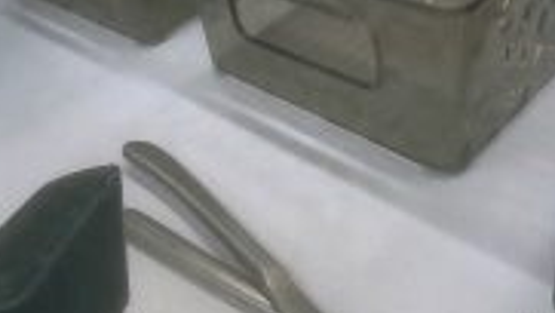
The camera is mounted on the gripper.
Query: how far away is pixel column 237, row 90 from the camera in this shot
A) 7.1 in B) 13.2 in C) 24.6 in D) 45.7 in
Result: B
Query: how far away is pixel column 234, row 170 from the camera in this shot
A) 11.5 in B) 5.8 in C) 2.9 in
Result: A
Query: how far away is pixel column 246, row 268 from the camera in this shot
A) 9.7 in B) 5.3 in C) 2.9 in D) 17.7 in
Result: A
Query: how far away is pixel column 338, row 96 from the camera in this shot
A) 11.3 in B) 15.9 in
Result: A
